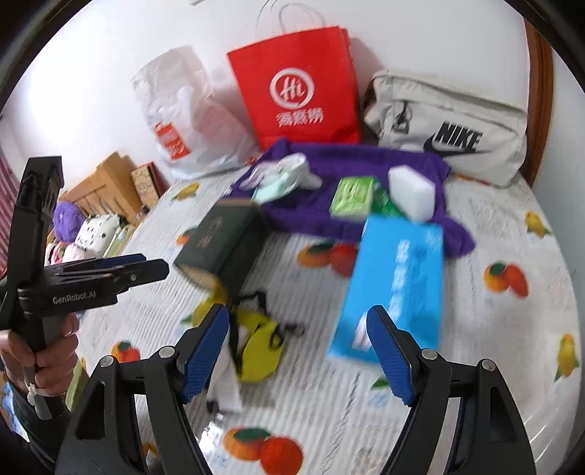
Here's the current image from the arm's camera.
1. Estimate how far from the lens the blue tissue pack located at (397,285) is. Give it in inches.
6.9in
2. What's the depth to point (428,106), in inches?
11.1in
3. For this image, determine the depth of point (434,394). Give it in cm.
5.0cm
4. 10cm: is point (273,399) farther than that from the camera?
Yes
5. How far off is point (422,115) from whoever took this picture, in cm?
29.5cm
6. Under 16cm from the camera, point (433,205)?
No
